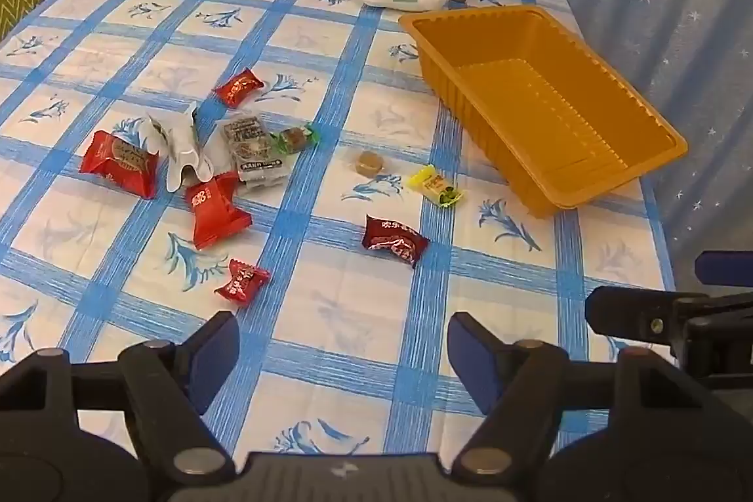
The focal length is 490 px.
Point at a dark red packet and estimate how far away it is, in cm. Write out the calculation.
Pixel: (394, 240)
Endpoints: (364, 229), (425, 251)
Apparent size = sqrt((425 - 364)^2 + (251 - 229)^2) = 65 px
True size: about 5.1 cm
Distance from the camera = focal length * true size / apparent size = 490 * 5.1 / 65 = 38.4 cm
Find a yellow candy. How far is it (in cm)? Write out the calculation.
Pixel: (435, 186)
Endpoints: (415, 173), (454, 206)
Apparent size = sqrt((454 - 415)^2 + (206 - 173)^2) = 51 px
True size: about 4.5 cm
Distance from the camera = focal length * true size / apparent size = 490 * 4.5 / 51 = 43.2 cm
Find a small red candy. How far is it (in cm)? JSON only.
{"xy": [242, 283], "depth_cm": 33.2}
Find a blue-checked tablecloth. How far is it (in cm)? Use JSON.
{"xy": [330, 312], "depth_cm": 34.5}
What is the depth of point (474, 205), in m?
0.424
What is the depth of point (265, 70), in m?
0.520
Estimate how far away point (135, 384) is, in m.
0.078
